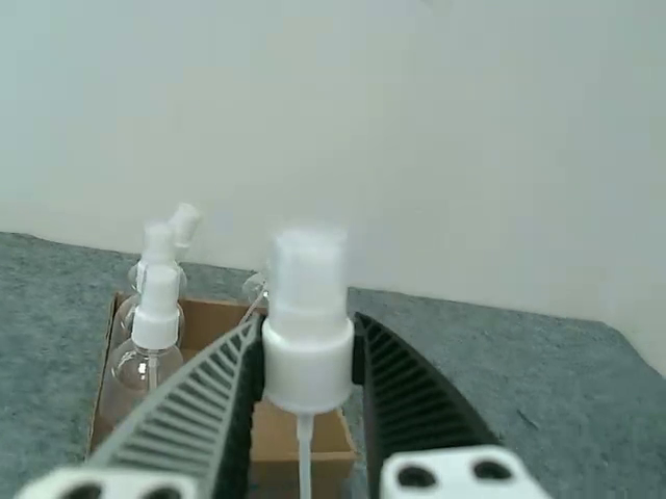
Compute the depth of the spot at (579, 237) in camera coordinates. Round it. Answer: 69 centimeters
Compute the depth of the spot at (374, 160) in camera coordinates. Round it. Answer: 55 centimeters
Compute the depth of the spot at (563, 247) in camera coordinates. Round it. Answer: 69 centimeters
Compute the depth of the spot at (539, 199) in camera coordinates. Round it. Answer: 64 centimeters
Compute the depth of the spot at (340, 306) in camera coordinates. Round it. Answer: 13 centimeters
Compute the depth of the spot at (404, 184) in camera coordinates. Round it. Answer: 57 centimeters
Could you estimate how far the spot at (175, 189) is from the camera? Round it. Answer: 51 centimeters
